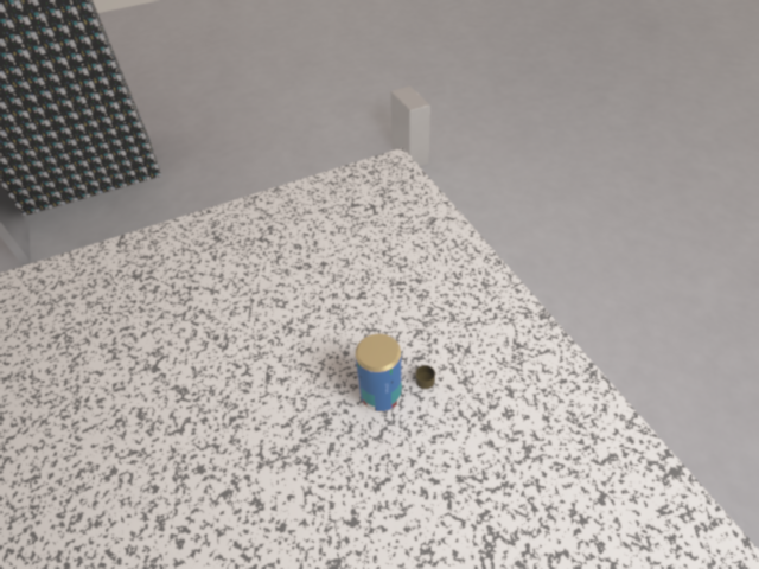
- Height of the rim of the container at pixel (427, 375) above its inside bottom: 20 mm
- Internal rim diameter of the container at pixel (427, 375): 29 mm
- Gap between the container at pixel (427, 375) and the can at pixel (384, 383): 26 mm
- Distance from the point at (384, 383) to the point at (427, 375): 124 mm
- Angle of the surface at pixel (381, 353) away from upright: 90 degrees
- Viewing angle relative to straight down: 42 degrees
